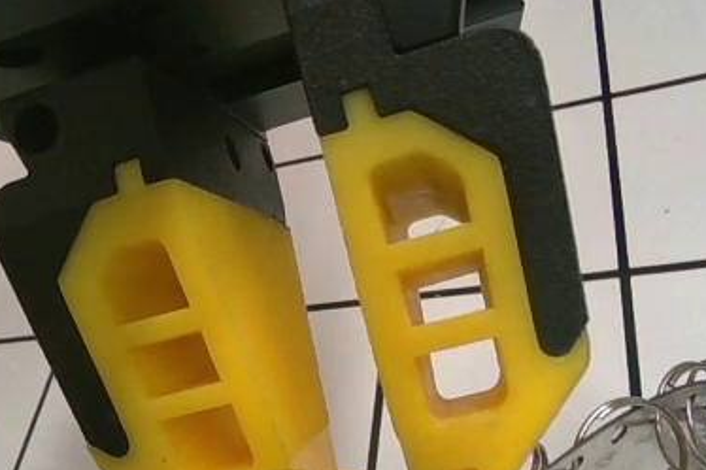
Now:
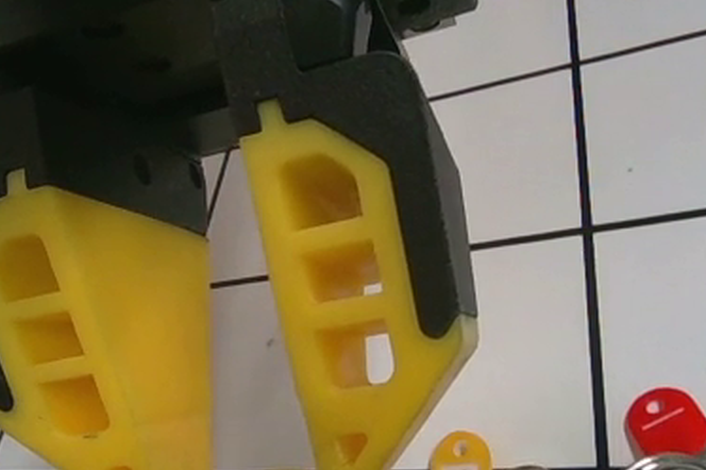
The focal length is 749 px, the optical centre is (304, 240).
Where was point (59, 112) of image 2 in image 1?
moved
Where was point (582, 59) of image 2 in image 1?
[613, 91]
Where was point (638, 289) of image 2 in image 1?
[679, 337]
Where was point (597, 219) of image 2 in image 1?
[634, 262]
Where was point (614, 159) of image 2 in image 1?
[650, 199]
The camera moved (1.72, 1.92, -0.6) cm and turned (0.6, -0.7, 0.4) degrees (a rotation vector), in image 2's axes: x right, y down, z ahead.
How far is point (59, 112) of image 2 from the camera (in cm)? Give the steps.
Match in image 1: it moved, so can't triangulate
Depth ≈ 12.1 cm
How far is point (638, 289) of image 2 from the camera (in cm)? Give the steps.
Match in image 1: (679, 337)
Lens distortion: small
Without the rotation = (679, 337) rotated by (-0.6, 0.7, -0.4) degrees = (692, 343)
Disparity in x = 692 − 638 = 54 px
Pixels from centre = 692 − 304 = 388 px
Depth = (focal length × move right − pixels from centre × move ahead) / disparity = (749 × 1.72 − 388 × (-0.6)) / 54 = (1288.28 − (-232.8)) / 54 = 1521.08 / 54 = 28.2 cm
